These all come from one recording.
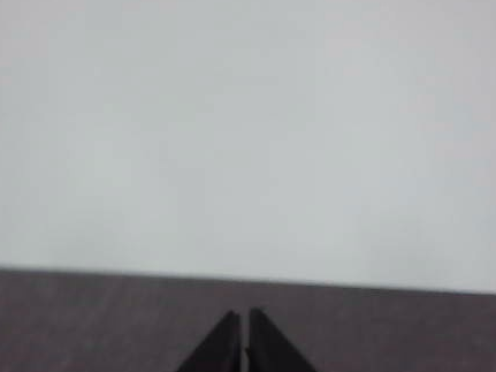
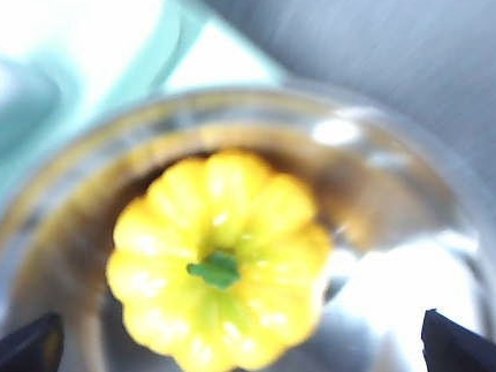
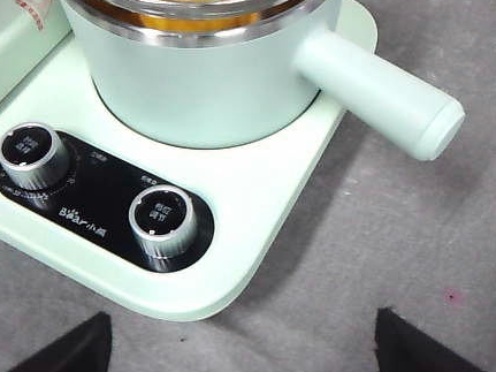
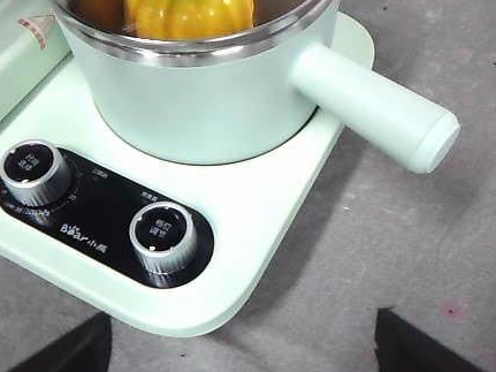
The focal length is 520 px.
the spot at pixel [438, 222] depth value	348 mm
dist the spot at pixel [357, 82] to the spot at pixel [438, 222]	141 mm
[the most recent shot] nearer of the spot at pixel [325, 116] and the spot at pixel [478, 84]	the spot at pixel [325, 116]
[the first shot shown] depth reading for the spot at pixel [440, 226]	750 mm
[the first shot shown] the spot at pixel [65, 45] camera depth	701 mm
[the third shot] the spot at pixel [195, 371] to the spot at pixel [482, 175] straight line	231 mm
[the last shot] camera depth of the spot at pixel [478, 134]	388 mm
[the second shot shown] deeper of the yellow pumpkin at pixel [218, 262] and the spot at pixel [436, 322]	the yellow pumpkin at pixel [218, 262]
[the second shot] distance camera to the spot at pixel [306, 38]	281 mm
